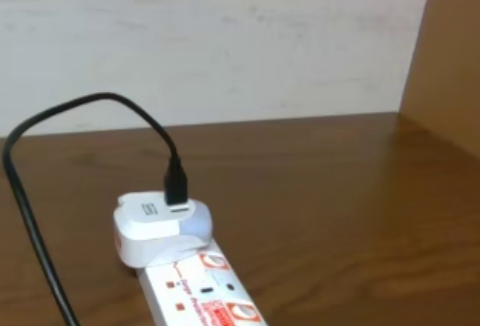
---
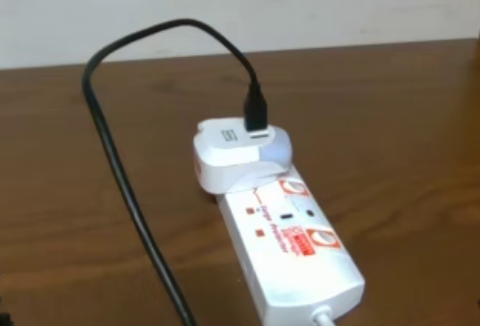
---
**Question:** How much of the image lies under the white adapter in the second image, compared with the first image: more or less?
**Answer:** more

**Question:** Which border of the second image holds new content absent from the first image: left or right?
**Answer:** left

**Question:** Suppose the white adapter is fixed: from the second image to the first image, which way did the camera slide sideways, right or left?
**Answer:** right

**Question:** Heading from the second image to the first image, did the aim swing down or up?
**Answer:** up

